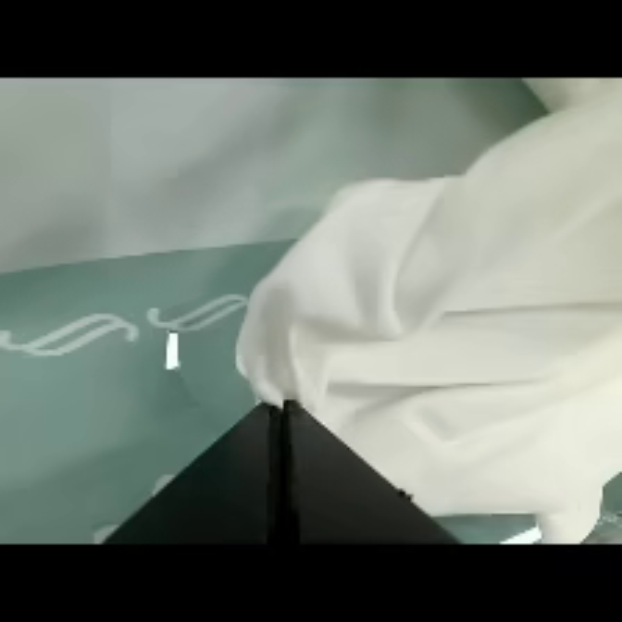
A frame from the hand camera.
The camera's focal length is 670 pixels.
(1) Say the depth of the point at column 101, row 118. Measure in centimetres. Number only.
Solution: 14.2
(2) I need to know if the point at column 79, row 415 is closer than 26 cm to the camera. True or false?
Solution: True
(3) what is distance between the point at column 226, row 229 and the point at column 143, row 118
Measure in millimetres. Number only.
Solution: 38
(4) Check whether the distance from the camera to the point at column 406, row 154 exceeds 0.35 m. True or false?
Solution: False
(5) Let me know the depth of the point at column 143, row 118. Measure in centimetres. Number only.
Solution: 14.7
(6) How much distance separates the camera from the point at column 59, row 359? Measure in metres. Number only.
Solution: 0.168
